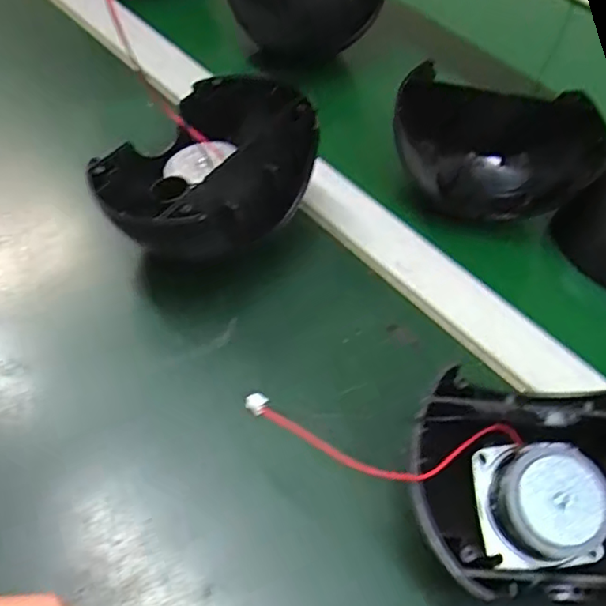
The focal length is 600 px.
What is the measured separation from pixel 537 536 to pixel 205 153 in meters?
0.260

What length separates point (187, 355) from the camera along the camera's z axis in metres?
0.325

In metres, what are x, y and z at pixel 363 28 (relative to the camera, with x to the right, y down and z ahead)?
(0.049, -0.221, 0.477)

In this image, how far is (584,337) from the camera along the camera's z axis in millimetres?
441

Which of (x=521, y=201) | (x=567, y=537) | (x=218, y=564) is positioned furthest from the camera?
(x=521, y=201)

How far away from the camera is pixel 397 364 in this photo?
13.21 inches

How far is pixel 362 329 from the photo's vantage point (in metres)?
0.341

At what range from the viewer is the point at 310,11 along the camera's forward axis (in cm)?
44.1

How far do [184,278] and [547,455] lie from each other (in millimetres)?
200

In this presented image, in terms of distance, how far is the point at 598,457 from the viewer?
27.0 cm

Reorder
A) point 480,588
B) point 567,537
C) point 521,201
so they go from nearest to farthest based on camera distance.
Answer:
1. point 480,588
2. point 567,537
3. point 521,201

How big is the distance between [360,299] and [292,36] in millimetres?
227

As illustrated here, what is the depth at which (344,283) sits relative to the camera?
0.349 m

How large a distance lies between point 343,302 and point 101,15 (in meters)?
0.445

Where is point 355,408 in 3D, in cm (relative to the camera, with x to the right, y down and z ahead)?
(2.9, 5.7, 32.6)

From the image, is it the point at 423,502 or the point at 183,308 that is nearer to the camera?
the point at 423,502

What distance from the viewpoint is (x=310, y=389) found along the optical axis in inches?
12.86

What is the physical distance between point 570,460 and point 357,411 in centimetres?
11.1

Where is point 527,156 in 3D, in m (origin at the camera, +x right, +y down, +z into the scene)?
(0.161, -0.106, 0.427)

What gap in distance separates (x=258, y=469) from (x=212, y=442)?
27 millimetres

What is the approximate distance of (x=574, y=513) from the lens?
24.5cm

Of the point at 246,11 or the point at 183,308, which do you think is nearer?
the point at 183,308

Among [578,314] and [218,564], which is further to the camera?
[578,314]
